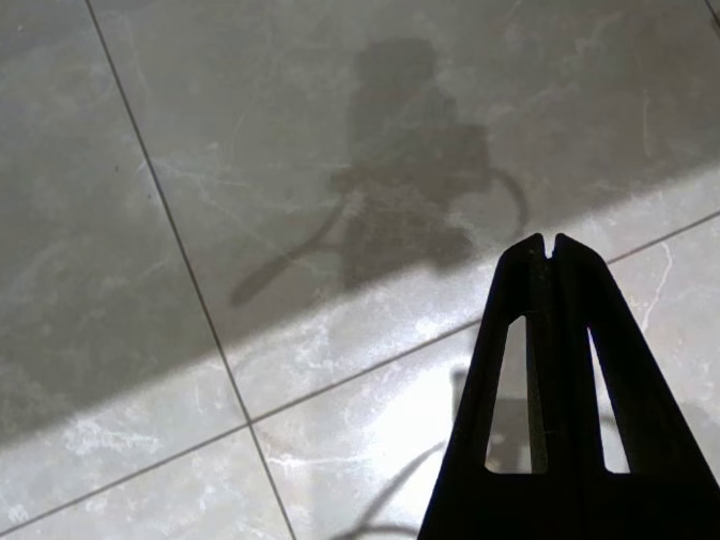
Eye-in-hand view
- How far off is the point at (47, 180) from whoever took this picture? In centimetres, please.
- 80.4 centimeters
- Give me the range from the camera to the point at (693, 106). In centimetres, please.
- 69.8 centimeters
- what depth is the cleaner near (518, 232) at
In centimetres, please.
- No cleaner in view, so I can't say.
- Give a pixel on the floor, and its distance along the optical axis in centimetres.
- (72, 170), 80.1 centimeters
